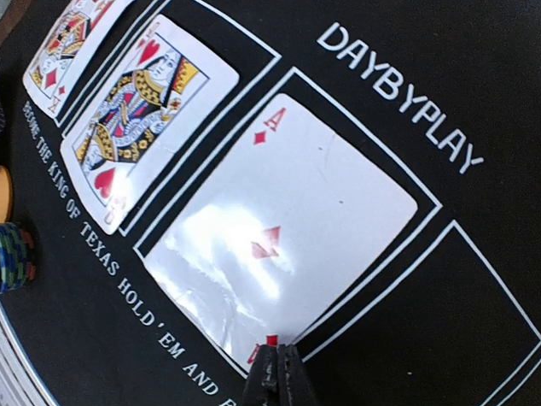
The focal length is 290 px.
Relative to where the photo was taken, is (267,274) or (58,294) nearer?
(267,274)

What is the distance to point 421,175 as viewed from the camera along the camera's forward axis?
0.086 m

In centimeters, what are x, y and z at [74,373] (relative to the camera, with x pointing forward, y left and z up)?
(12.0, 11.2, -9.8)

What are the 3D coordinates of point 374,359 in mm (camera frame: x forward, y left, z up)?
(88, -37, -55)

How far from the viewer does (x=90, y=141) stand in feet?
0.380

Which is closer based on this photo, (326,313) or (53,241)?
(326,313)

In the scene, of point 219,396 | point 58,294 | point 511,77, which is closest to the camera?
point 511,77

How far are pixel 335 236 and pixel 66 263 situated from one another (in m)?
0.130

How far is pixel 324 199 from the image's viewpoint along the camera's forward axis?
0.305ft

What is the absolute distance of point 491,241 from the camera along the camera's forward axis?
80mm

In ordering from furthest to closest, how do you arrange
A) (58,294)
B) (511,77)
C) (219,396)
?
(58,294), (219,396), (511,77)

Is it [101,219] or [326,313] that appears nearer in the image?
[326,313]

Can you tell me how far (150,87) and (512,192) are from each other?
146mm

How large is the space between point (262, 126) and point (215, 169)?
0.89 inches

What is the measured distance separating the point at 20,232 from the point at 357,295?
0.579ft

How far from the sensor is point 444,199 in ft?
0.277

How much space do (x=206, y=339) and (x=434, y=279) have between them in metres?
0.086

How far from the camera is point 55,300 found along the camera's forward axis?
0.406 ft

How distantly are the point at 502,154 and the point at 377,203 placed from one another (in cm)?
5.1

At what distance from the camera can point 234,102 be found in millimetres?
101

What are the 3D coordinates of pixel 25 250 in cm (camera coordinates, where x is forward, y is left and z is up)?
(12.1, 13.8, -2.7)

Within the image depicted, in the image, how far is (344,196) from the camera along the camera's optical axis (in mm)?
92

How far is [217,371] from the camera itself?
101 mm
